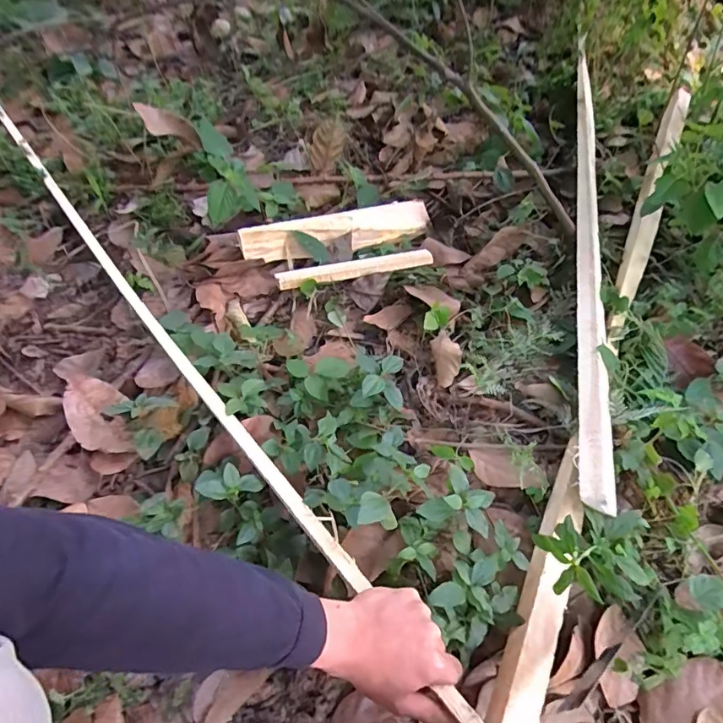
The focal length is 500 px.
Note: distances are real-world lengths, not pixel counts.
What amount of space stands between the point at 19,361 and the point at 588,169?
0.997 meters

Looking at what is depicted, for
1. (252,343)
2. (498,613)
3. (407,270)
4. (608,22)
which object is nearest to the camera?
(498,613)

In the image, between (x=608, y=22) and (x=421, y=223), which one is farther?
(x=608, y=22)

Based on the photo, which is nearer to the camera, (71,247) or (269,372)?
(269,372)

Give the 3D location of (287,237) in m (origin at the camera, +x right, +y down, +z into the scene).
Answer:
(-0.122, -0.205, 0.823)

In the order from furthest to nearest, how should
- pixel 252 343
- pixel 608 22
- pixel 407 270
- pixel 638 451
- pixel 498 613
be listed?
pixel 608 22 > pixel 407 270 > pixel 252 343 > pixel 638 451 > pixel 498 613

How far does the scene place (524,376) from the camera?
2.273 ft

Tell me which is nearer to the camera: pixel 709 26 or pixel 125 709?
pixel 125 709

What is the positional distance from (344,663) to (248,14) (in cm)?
144.5

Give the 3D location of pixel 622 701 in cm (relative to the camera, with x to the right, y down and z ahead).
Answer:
(26.3, 34.3, 50.2)

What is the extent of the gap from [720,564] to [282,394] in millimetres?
558

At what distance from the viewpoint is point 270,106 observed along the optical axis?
0.920 m

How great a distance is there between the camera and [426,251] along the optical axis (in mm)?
828

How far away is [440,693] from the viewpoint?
17.14 inches

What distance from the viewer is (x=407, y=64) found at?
1121 mm

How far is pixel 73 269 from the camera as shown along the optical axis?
85.9cm

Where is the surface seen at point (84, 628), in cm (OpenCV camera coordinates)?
(-15.3, 14.8, 27.6)

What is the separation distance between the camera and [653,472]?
1.868 feet

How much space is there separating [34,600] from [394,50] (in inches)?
48.67

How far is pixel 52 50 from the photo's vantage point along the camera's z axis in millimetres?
1349

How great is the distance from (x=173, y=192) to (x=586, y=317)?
716 mm

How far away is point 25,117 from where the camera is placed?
1111 millimetres

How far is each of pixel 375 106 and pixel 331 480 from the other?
2.891ft
